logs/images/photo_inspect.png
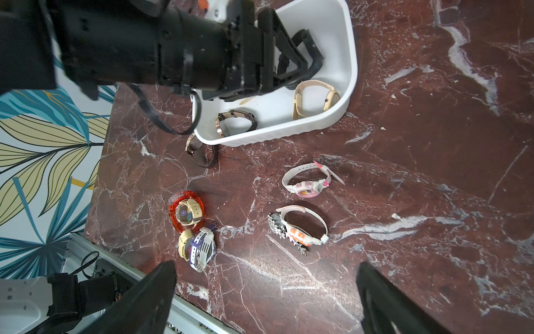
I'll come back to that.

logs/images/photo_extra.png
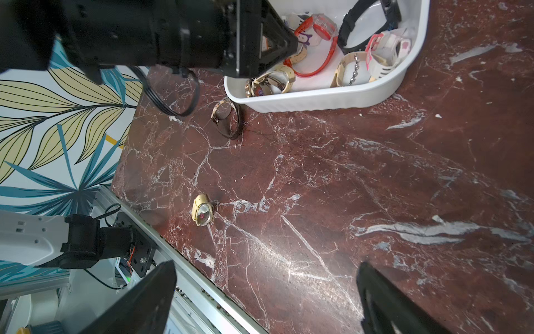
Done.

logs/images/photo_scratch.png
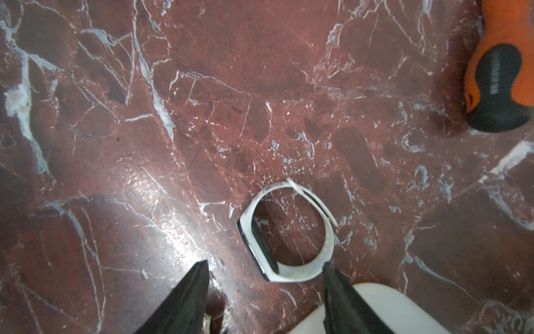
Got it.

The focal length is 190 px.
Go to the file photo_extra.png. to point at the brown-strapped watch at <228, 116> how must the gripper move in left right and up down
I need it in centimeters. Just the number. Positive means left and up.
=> +7.0, +0.1
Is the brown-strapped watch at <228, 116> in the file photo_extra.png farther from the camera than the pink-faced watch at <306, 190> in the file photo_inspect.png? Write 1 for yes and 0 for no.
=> 1
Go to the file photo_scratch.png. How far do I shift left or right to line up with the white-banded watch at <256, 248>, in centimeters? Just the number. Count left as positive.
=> +0.5
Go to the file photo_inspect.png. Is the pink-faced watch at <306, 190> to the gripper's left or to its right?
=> right
